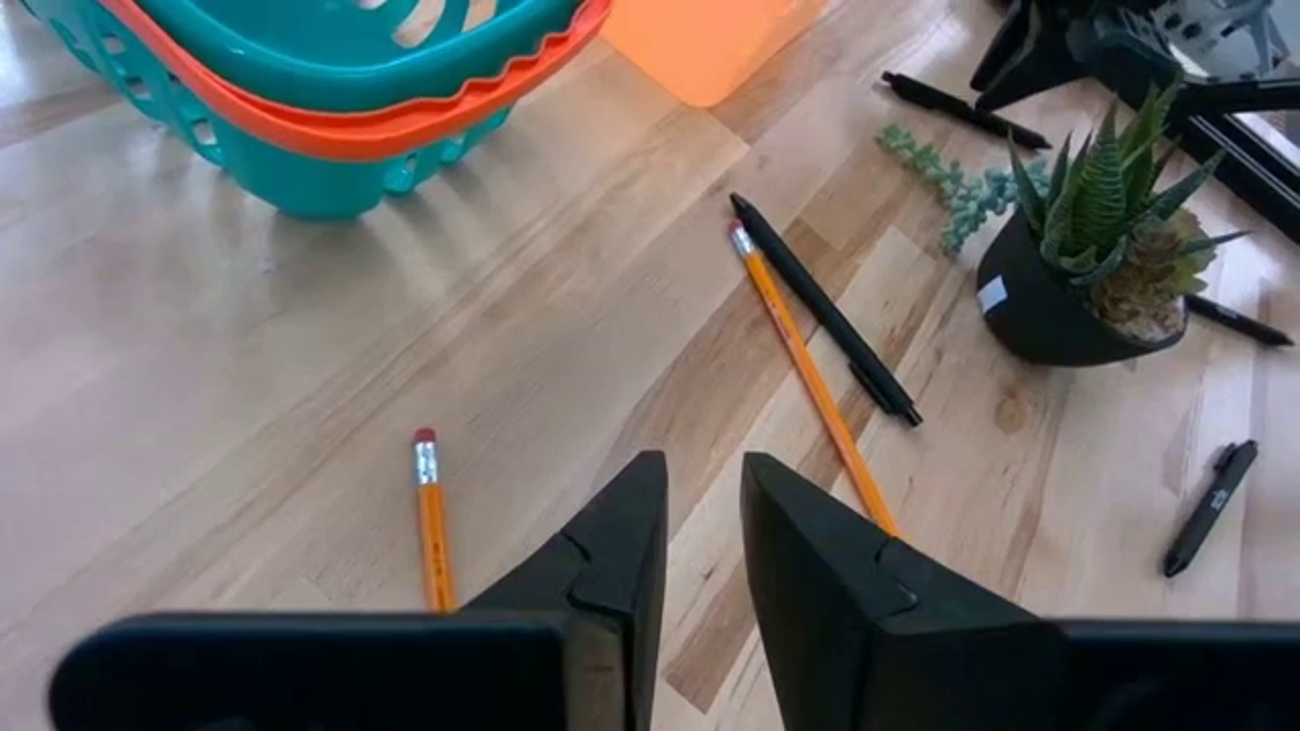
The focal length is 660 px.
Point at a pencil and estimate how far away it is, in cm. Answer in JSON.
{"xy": [868, 490], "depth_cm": 29.4}
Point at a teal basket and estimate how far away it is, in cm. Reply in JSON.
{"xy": [317, 189], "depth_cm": 23.0}
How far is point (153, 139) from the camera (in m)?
0.25
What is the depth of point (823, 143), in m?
0.40
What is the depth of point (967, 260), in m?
0.40
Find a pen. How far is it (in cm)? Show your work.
Position in the image: (874, 374)
Opposite edges: (731, 202), (914, 425)
Size in the image = sqrt((914 - 731)^2 + (425 - 202)^2) = 288 px
Physical size: about 14.6 cm
Depth = focal length * physical size / size in the image = 660 * 14.6 / 288 = 33.5 cm
